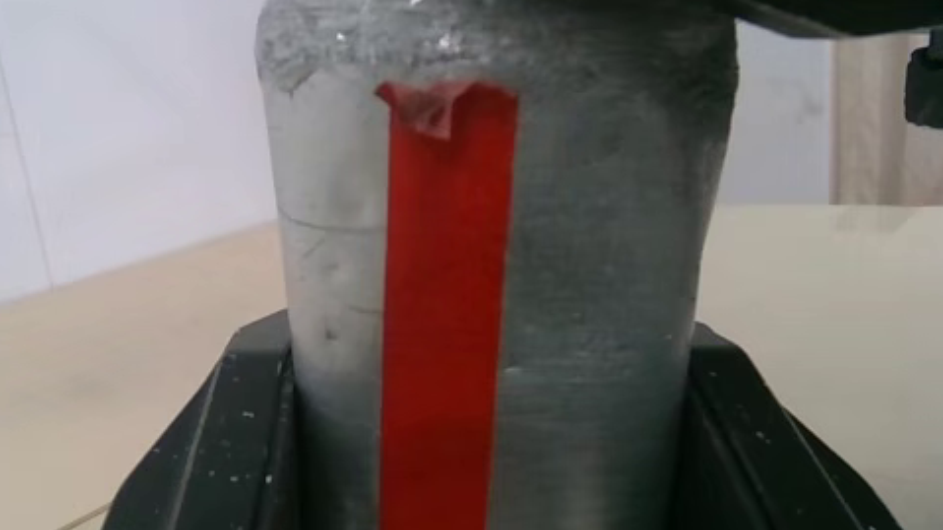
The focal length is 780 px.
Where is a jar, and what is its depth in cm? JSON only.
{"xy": [497, 300], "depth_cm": 6.1}
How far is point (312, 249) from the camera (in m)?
0.07
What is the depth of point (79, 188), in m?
0.63
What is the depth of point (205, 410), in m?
0.07
